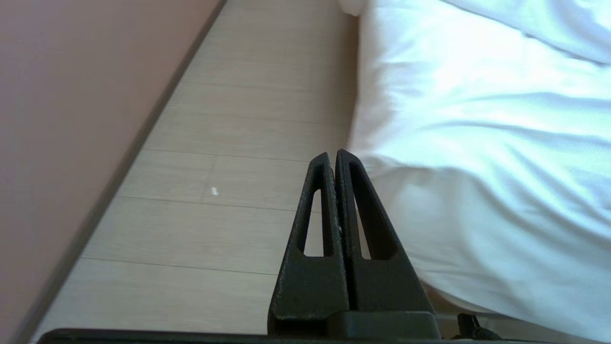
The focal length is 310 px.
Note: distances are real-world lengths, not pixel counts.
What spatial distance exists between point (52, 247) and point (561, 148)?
3.183ft

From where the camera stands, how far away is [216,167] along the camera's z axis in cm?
99.4

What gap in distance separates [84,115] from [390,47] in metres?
0.77

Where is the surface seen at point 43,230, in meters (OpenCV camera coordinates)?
(-0.596, 0.122, 0.694)

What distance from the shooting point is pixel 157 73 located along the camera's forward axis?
110.3 centimetres

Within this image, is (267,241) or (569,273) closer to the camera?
(569,273)

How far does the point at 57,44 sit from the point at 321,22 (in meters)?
1.23

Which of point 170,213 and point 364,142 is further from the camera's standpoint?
point 170,213

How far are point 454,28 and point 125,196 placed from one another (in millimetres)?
929

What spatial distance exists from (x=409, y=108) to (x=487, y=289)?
273mm

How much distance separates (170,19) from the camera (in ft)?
3.81

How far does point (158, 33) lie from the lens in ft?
3.58

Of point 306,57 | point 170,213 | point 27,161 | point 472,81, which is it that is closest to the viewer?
point 472,81

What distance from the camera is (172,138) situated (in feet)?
3.52

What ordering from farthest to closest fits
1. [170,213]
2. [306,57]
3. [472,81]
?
1. [306,57]
2. [170,213]
3. [472,81]

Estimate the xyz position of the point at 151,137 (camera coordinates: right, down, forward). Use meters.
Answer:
(-0.539, -0.133, 1.073)

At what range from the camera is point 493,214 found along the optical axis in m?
0.35

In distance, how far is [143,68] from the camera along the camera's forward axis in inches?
40.05

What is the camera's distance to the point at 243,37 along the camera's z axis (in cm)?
150.9

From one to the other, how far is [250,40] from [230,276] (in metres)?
1.16

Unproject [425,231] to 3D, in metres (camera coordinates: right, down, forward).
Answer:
(0.153, 0.072, 0.401)

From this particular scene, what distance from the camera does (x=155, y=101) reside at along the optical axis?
110.9 cm
